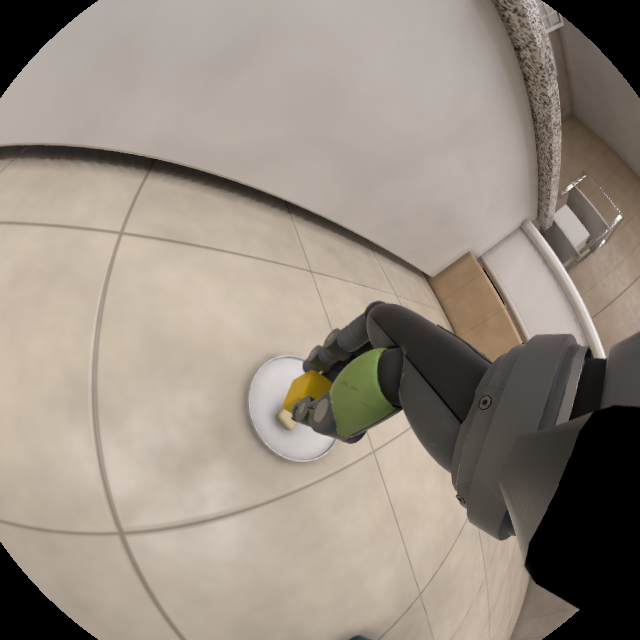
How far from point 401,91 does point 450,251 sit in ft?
2.81

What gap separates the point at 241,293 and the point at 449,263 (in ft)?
3.82

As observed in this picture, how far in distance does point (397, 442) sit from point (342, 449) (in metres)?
0.16

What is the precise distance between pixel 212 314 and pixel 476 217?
3.521 feet

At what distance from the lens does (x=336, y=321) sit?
49.4cm

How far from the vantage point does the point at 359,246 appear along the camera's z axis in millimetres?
817

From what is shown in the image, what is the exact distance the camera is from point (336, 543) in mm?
229

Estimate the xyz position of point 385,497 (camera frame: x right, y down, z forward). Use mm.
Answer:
(118, 319, 326)

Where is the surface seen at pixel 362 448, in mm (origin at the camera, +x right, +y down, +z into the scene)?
(73, 221, 358)

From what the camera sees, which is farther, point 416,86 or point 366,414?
point 416,86

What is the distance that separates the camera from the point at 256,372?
303mm

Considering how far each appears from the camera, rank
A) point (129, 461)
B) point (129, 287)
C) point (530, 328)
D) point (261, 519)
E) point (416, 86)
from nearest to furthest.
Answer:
point (129, 461)
point (261, 519)
point (129, 287)
point (416, 86)
point (530, 328)

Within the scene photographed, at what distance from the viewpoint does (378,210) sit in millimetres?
668

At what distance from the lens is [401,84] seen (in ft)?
0.99

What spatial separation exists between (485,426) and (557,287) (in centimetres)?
145.7

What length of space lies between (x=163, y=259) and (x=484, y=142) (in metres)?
0.90

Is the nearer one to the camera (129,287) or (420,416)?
(420,416)

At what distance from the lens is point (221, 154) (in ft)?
1.24

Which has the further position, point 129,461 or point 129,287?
point 129,287

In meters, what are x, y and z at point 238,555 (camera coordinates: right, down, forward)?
(-0.092, 0.267, 0.157)

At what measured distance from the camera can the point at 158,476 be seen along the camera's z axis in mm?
164

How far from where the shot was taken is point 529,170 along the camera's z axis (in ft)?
1.83

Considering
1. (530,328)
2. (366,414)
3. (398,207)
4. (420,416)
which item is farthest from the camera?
(530,328)
